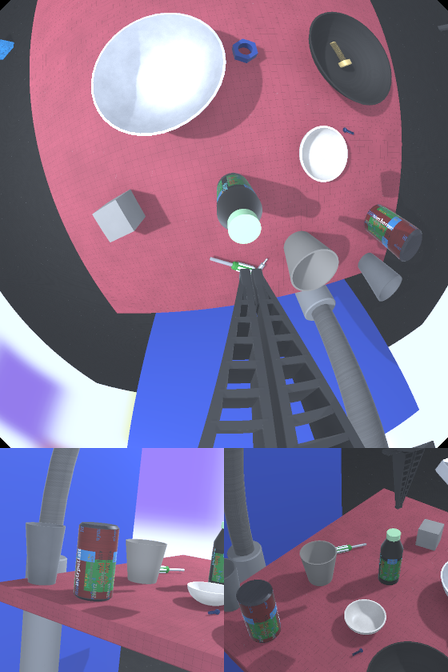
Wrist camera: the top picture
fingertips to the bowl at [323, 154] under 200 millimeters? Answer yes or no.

No

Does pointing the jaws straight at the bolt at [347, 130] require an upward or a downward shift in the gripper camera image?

Up

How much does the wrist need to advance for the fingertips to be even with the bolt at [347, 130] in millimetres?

~197 millimeters

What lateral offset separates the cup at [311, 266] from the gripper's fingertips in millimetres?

144 millimeters to the right

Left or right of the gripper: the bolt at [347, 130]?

Right

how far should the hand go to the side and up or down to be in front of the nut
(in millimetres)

14 millimeters to the right, 228 millimeters up

